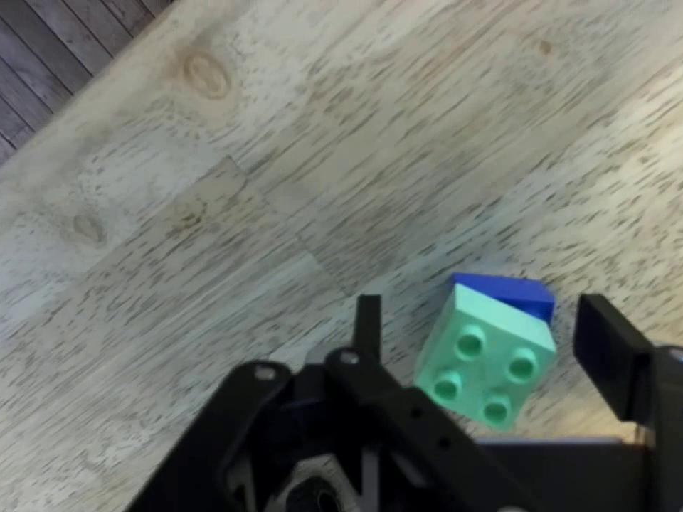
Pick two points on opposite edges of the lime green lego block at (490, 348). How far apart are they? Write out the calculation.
Actual span ≈ 3.5 cm
Endpoints: (461, 413), (510, 305)
Span in pixels = √((510 − 461)² + (413 − 305)²) = 119 px
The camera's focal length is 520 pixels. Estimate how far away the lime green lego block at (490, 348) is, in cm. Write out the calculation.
Depth = focal length × actual span / span in pixels = 520 × 3.5 / 119 = 15.3 cm
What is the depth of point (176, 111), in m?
0.16
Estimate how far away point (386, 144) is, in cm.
16.6
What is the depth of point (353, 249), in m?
0.18
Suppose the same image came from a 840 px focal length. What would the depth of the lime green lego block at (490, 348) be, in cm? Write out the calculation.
Depth = focal length × actual span / span in pixels = 840 × 3.5 / 119 = 24.7 cm
